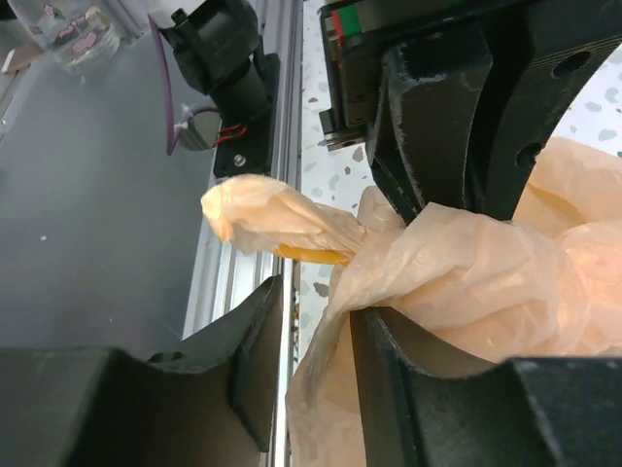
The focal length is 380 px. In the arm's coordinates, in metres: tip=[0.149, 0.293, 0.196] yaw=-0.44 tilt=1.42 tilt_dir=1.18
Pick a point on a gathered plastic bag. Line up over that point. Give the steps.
Gathered plastic bag: pixel (528, 286)
Spot straight below the gripper: (315, 285)
Error right in the picture ≈ 0.069 m
Error up in the picture ≈ -0.016 m
Picture right, in the arm's axes = (cos(yaw), sin(yaw)) = (cos(-0.44), sin(-0.44)) = (0.905, -0.426)
Picture up, in the arm's axes = (-sin(yaw), cos(yaw)) = (0.426, 0.905)
Move = error right * picture right + error up * picture up = 0.069 * (0.905, -0.426) + (-0.016) * (0.426, 0.905) = (0.056, -0.044) m
Target = tip + move = (0.149, 0.293) + (0.056, -0.044) = (0.205, 0.249) m
Length of the move = sqrt(0.056^2 + (-0.044)^2) = 0.071 m
Lined up before the move (within 0.02 m)? 0.071 >= 0.02, so no
